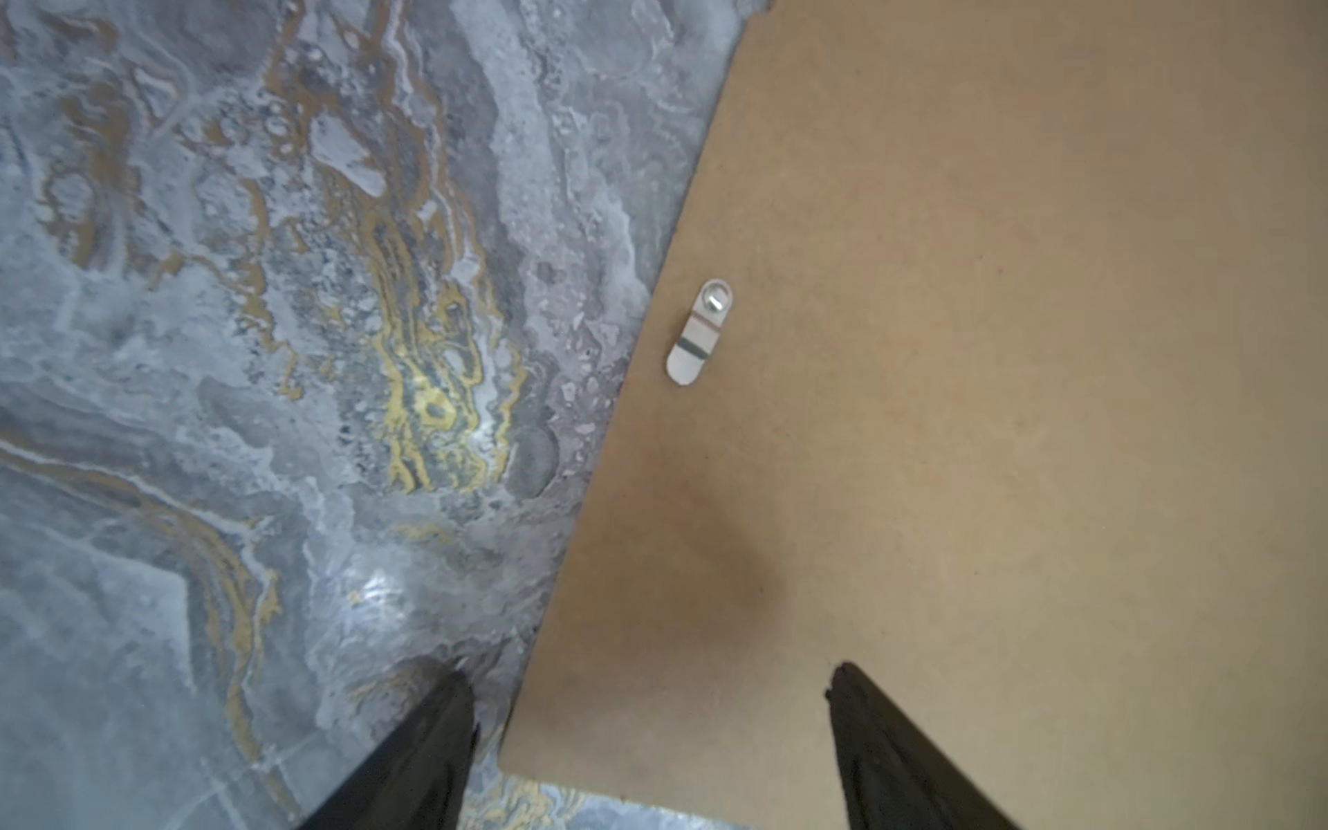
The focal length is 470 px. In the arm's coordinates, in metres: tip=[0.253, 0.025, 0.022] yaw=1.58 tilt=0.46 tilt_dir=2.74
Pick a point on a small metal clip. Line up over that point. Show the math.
Small metal clip: at (694, 347)
Going straight down, the gripper lands at: (633, 656)
Gap right in the image: about 0.014 m
Gap up in the image: about 0.068 m
Image right, in the arm's axes = (cos(yaw), sin(yaw)) = (cos(1.58), sin(1.58)) = (-0.009, 1.000)
Image up, in the arm's axes = (-sin(yaw), cos(yaw)) = (-1.000, -0.009)
Move = gap right * image right + gap up * image up = 0.014 * (-0.009, 1.000) + 0.068 * (-1.000, -0.009) = (-0.068, 0.013) m
Goal = tip + move = (0.253, 0.025) + (-0.068, 0.013) = (0.185, 0.038) m
Length of the move = sqrt((-0.068)^2 + 0.013^2) = 0.069 m
Lined up already (within 0.02 m)? 0.069 >= 0.02, so no
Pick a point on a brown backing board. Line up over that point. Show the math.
Brown backing board: at (979, 476)
Going straight down, the gripper lands at: (633, 656)
Gap right in the image: about 0.094 m
Gap up in the image: about 0.037 m
Image right, in the arm's axes = (cos(yaw), sin(yaw)) = (cos(1.58), sin(1.58)) = (-0.009, 1.000)
Image up, in the arm's axes = (-sin(yaw), cos(yaw)) = (-1.000, -0.009)
Move = gap right * image right + gap up * image up = 0.094 * (-0.009, 1.000) + 0.037 * (-1.000, -0.009) = (-0.038, 0.094) m
Goal = tip + move = (0.253, 0.025) + (-0.038, 0.094) = (0.215, 0.119) m
Length of the move = sqrt((-0.038)^2 + 0.094^2) = 0.101 m
Lined up already (within 0.02 m)? 0.101 >= 0.02, so no
